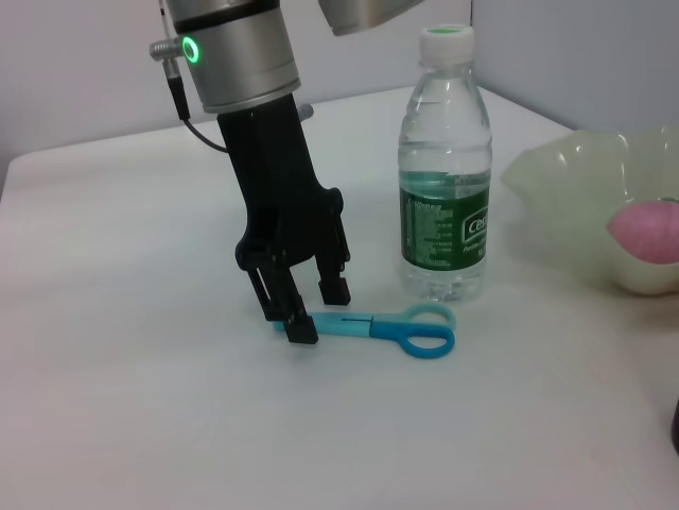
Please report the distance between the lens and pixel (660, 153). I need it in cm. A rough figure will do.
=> 54 cm
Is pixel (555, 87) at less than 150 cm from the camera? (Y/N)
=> Y
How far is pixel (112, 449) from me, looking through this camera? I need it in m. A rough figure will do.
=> 0.35 m
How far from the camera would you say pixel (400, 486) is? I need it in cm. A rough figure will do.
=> 32 cm
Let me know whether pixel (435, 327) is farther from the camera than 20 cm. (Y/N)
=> Y
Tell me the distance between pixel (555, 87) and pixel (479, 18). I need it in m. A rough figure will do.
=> 0.19 m
